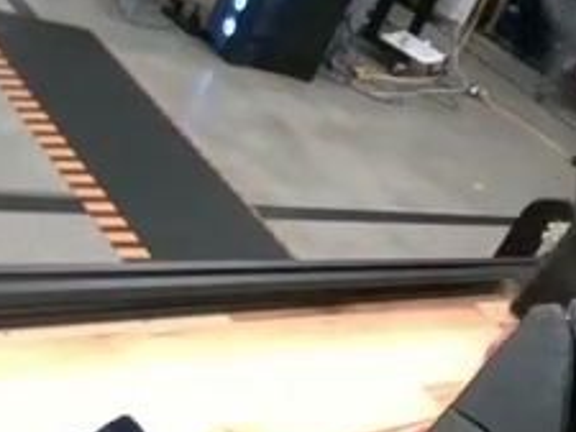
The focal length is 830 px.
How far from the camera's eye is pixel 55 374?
14.37 inches

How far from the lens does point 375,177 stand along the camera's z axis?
9.780 feet

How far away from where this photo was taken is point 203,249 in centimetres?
211.0

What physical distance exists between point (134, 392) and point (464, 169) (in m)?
3.225

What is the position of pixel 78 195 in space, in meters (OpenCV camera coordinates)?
(-0.475, -0.050, 2.119)

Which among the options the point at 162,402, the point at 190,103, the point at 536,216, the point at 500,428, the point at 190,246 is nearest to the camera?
the point at 500,428

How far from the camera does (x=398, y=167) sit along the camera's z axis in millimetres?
3190

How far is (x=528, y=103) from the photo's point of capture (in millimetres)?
4803

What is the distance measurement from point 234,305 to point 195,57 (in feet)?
9.668

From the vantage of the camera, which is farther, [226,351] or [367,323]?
[367,323]

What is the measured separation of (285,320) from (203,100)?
100.24 inches

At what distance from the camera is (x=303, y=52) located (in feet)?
11.593

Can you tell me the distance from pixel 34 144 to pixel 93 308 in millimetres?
1945

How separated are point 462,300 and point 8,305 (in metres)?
0.298

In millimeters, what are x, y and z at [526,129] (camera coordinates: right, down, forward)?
(1343, -495, 4552)

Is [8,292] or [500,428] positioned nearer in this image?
[500,428]

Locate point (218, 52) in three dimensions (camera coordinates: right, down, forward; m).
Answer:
(-0.255, -0.649, 3.416)

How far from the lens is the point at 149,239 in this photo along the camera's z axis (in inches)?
81.44

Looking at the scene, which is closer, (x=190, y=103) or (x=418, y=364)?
(x=418, y=364)

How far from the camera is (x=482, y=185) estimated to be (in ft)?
11.175

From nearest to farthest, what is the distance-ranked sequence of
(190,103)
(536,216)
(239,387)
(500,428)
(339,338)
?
(500,428), (239,387), (339,338), (536,216), (190,103)

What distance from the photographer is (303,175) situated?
275.1cm

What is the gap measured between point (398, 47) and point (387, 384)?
3869 mm
